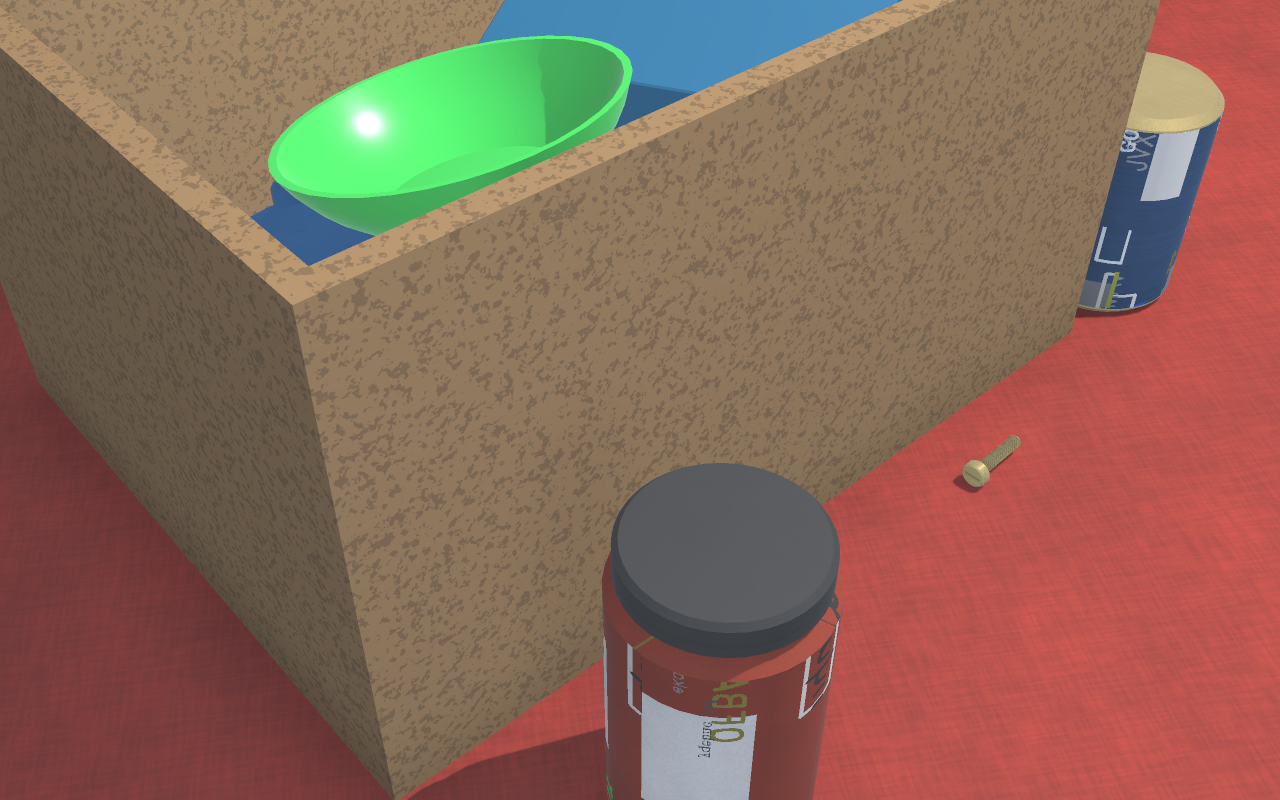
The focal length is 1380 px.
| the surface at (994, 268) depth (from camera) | 0.589 meters. |
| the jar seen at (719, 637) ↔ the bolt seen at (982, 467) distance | 0.253 meters. |
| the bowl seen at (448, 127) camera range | 0.533 meters. |
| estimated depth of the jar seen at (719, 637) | 0.379 meters. |
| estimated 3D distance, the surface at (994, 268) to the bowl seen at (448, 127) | 0.238 meters. |
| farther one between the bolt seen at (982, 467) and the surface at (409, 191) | The bolt seen at (982, 467). |
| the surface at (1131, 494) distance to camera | 0.599 meters. |
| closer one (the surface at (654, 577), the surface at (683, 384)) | The surface at (654, 577). |
